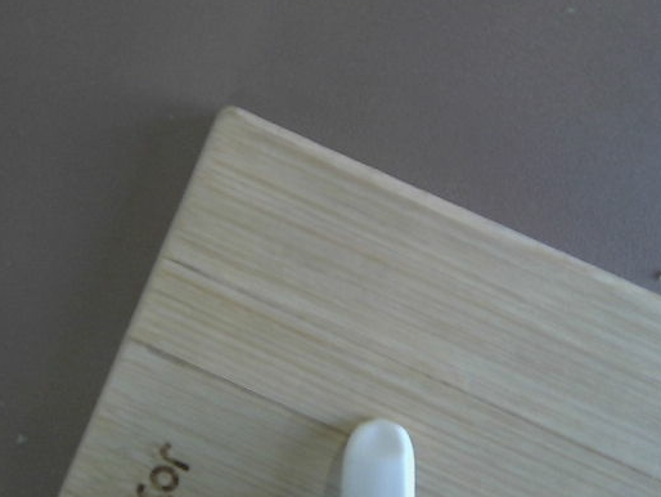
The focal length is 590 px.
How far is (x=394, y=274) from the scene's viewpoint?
0.146 metres

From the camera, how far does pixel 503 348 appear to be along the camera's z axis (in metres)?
0.146

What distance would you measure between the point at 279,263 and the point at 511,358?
0.062 metres

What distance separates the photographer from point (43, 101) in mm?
164

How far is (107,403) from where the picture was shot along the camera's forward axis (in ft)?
0.498

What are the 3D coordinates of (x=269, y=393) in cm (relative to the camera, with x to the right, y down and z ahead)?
(-1.5, 3.6, 14.9)

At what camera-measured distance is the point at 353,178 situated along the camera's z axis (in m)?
0.145

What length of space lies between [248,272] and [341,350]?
0.030 metres

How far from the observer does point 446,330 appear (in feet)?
0.479

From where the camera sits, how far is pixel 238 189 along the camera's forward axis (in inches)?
5.76

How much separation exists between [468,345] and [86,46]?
12.8 cm

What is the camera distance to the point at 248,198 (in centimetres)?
14.6

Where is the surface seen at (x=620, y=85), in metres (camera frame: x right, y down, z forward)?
(0.076, -0.043, 0.156)

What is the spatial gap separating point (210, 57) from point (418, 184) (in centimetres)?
6.6

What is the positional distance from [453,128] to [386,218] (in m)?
0.034

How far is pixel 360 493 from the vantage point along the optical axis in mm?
140

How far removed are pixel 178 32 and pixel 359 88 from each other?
51 millimetres

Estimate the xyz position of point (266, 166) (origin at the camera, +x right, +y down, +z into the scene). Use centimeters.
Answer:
(-1.6, -2.0, 14.6)
